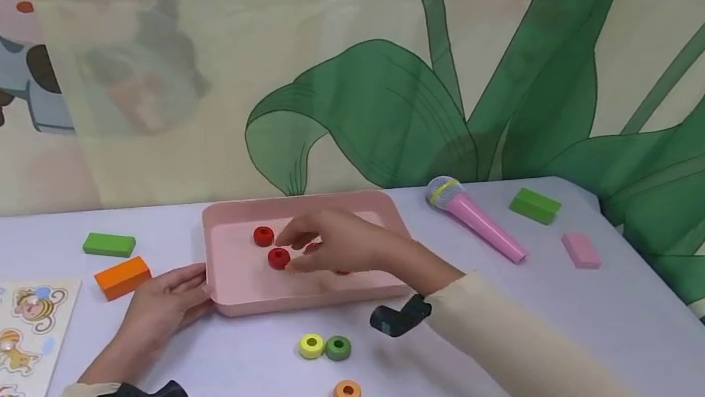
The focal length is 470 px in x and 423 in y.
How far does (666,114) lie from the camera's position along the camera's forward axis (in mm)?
714

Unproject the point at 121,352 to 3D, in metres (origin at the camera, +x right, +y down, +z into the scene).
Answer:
(-0.214, 0.158, 0.403)

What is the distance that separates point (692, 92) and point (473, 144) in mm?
272

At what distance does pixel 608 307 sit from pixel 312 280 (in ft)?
1.231

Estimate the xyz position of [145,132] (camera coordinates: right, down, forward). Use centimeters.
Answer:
(-26.1, -9.4, 57.9)

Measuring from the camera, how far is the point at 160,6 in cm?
48.2

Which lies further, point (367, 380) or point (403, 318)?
point (367, 380)

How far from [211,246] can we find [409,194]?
0.321 m

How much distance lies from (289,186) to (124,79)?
0.278m

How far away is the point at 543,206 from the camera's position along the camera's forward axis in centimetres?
73.3

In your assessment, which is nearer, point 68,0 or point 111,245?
point 68,0

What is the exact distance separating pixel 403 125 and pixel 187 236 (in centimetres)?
35.1

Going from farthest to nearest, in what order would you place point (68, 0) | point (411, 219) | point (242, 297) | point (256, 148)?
point (411, 219) → point (256, 148) → point (242, 297) → point (68, 0)

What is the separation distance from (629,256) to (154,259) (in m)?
0.655

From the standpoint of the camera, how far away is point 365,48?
581 mm

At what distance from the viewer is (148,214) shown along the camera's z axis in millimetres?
671

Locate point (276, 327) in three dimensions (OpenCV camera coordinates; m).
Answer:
(-0.089, 0.168, 0.535)

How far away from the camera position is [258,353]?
0.509m

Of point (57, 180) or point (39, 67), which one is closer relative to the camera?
point (39, 67)

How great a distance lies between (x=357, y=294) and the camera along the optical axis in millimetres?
600

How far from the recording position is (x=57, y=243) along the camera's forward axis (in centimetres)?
59.5

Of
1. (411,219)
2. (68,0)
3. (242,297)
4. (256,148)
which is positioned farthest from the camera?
(411,219)

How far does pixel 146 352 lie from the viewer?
418mm
